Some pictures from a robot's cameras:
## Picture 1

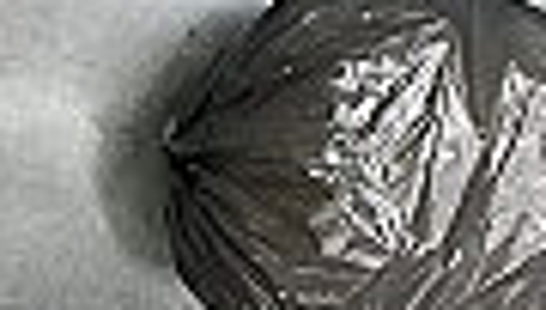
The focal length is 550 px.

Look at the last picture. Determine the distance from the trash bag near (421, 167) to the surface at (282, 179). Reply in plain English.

Measured in 3D, the distance from the trash bag near (421, 167) to the surface at (282, 179) is 7.9 cm.

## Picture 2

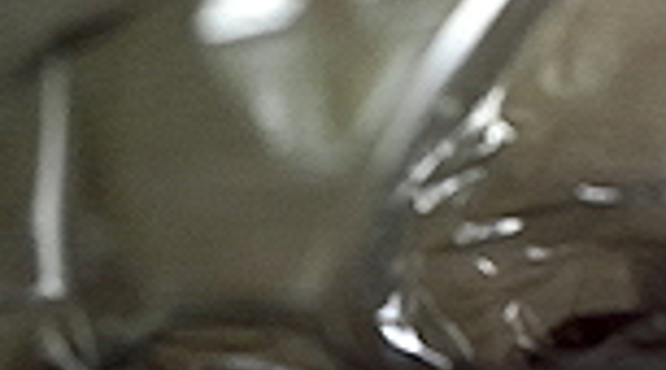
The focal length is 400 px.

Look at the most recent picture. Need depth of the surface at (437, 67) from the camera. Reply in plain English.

The range from the camera to the surface at (437, 67) is 11.1 cm.

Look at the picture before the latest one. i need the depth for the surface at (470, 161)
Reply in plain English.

Measured from the camera, the surface at (470, 161) is 31.8 cm away.

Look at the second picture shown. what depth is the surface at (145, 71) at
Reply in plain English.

The picture puts the surface at (145, 71) at a depth of 12.5 cm.

